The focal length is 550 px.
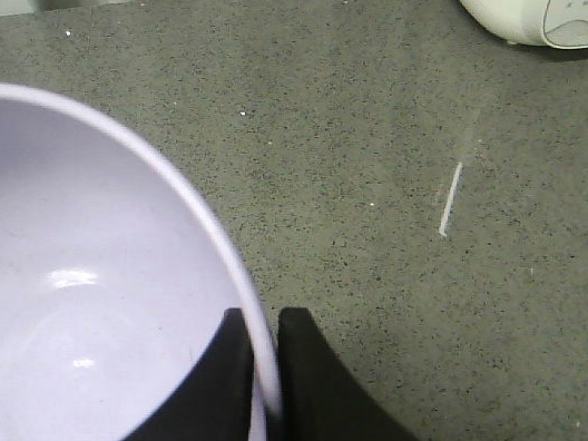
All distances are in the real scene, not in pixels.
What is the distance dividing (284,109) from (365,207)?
138 mm

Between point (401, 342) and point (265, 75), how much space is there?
31.0cm

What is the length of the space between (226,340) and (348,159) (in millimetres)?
404

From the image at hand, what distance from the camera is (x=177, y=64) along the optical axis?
57.7cm

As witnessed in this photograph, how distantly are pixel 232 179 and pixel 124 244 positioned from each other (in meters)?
0.337

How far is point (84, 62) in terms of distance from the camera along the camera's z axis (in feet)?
1.908

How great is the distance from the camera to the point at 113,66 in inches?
22.70

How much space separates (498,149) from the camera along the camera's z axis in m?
0.496

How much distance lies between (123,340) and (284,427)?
0.064 m

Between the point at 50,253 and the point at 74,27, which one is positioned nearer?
the point at 50,253

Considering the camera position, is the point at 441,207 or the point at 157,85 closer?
the point at 441,207

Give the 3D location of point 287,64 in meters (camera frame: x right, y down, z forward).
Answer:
(-0.006, -0.163, 0.574)

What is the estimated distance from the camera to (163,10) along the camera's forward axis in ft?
2.090

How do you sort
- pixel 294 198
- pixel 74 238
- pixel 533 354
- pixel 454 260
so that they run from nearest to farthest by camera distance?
pixel 74 238 < pixel 533 354 < pixel 454 260 < pixel 294 198

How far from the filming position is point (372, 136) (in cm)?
50.9

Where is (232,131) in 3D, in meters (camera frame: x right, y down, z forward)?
(-0.058, -0.083, 0.513)

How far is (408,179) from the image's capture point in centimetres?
47.7

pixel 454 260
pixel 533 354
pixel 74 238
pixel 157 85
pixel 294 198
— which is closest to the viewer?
pixel 74 238

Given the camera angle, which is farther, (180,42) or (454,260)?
(180,42)

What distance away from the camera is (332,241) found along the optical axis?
438 mm

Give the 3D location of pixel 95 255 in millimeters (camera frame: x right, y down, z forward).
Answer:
(-53, 9, 145)

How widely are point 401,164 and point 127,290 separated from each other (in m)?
0.376

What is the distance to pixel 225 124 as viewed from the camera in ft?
1.705
